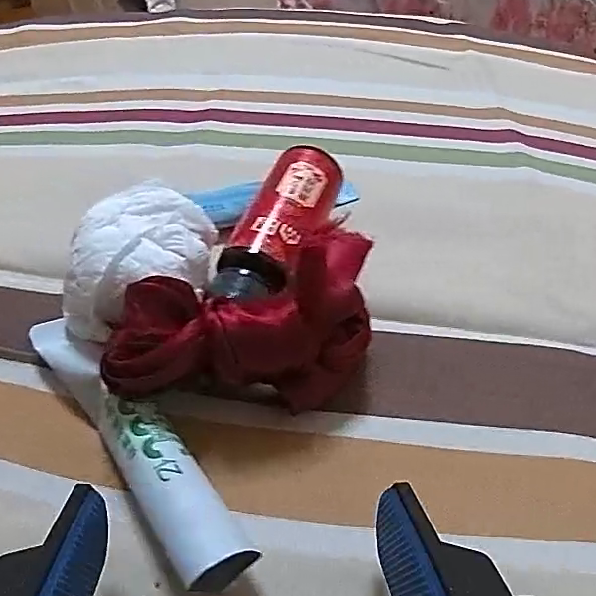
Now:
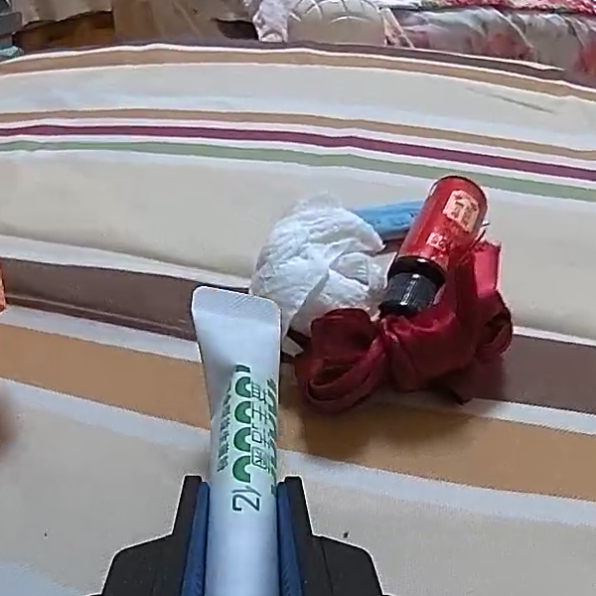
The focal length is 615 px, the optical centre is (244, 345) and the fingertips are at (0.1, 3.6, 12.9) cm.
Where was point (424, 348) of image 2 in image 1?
[253, 338]
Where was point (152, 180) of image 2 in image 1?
out of view
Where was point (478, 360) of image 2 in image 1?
[324, 364]
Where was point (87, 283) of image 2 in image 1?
out of view
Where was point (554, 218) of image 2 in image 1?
[433, 187]
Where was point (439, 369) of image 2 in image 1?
[271, 366]
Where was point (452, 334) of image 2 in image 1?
[291, 327]
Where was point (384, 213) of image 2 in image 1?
[230, 196]
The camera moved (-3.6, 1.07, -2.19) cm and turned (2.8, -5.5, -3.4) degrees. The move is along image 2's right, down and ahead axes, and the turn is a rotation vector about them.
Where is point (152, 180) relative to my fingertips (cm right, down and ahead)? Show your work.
Same point in image 1: out of view, so can't triangulate
Depth ~ 27.5 cm
Right of the camera ~ -4.3 cm
Down from the camera ~ -7.7 cm
From the fingertips = (right, down, depth) - fingertips = (-4.3, -7.7, 27.5) - (0.1, 3.6, 12.9) = (-4.4, -11.3, 14.6) cm
If I closed now, would that point be between the fingertips? no
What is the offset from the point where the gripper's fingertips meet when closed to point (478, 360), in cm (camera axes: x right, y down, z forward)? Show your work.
Same point in image 1: (324, 364)
Lens distortion: too large to triangulate
Depth ~ 17.0 cm
Right of the camera ~ 6.8 cm
Down from the camera ~ 0.4 cm
From the fingertips = (right, down, depth) - fingertips = (6.8, 0.4, 17.0) - (0.1, 3.6, 12.9) = (6.7, -3.2, 4.1) cm
If I closed now, would that point be between the fingertips? no
